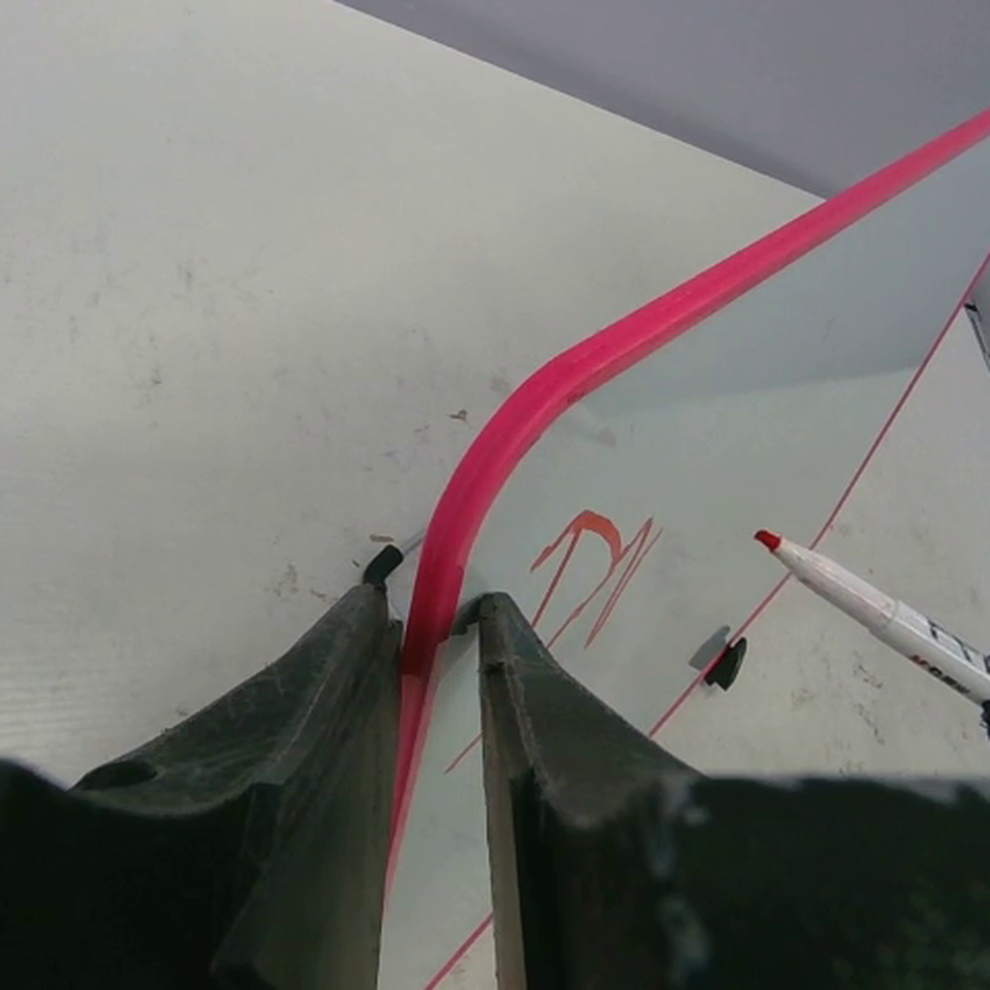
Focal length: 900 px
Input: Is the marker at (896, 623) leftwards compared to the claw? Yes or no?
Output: no
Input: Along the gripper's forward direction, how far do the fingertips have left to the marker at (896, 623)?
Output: 1.0in
